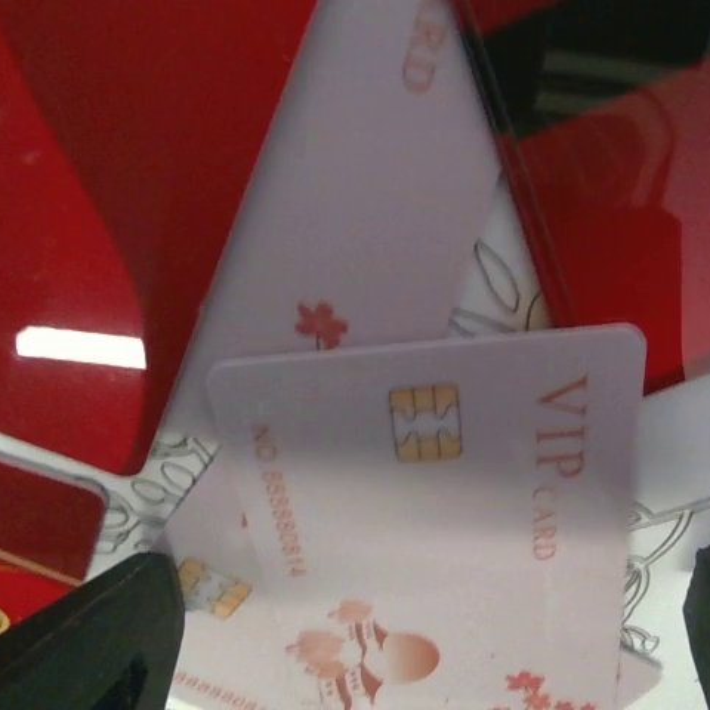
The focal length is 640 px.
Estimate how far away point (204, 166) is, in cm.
6.8
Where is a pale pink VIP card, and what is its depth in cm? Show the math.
Location: (370, 195)
Edges: (248, 191), (465, 270)
Apparent size = √((465 − 248)² + (270 − 191)²) = 231 px
True size ≈ 2.6 cm
Distance = focal length × true size / apparent size = 640 × 2.6 / 231 = 7.2 cm
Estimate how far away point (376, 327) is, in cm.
7.8
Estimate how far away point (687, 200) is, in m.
0.072
